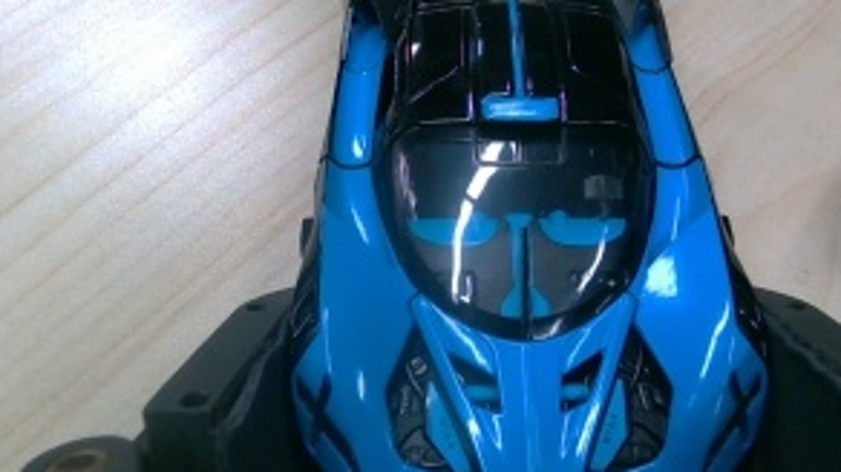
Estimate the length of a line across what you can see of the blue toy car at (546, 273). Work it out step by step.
Actual size ≈ 5.7 cm
Opposite edges: (303, 273), (741, 273)
Size in pixels = 741 − 303 = 438 px
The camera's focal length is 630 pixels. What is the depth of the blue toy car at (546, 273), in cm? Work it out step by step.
Depth = focal length × actual size / size in pixels = 630 × 5.7 / 438 = 8.2 cm
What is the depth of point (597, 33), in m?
0.092
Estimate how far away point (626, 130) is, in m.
0.087
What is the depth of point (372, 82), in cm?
9.5
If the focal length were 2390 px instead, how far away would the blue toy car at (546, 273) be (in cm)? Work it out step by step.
Depth = focal length × actual size / size in pixels = 2390 × 5.7 / 438 = 31.1 cm
